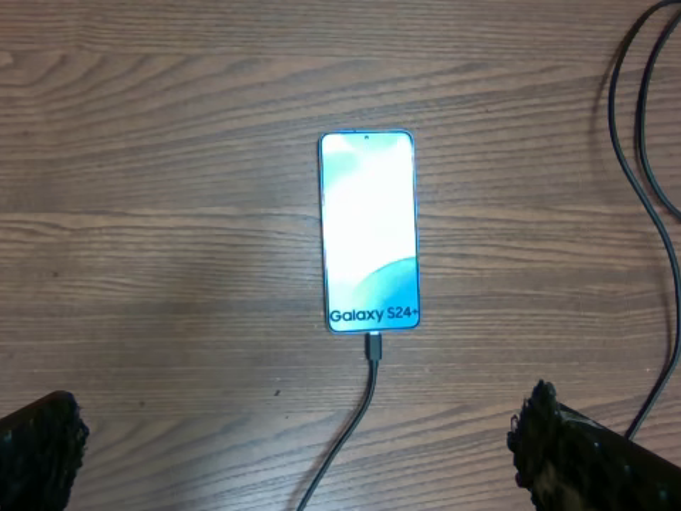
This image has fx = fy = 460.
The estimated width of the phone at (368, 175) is 7.6 centimetres.
